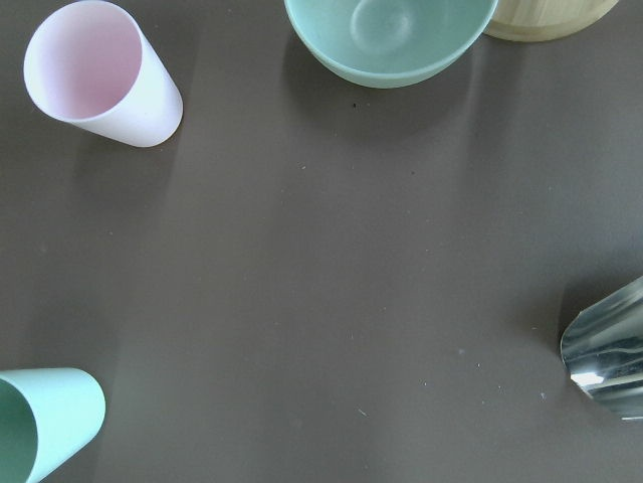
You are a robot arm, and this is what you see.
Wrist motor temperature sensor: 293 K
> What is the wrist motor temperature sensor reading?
293 K
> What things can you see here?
Pink cup, mint-green cup, mint-green bowl, shiny metal object, round wooden item, dark surface
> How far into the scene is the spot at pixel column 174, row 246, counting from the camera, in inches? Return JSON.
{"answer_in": 13.5}
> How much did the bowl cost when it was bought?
I can't tell the bowl's price from this photo.
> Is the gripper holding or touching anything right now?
No gripper fingers are clearly visible, and nothing appears to be held.
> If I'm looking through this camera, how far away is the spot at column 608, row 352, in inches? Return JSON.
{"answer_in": 11.4}
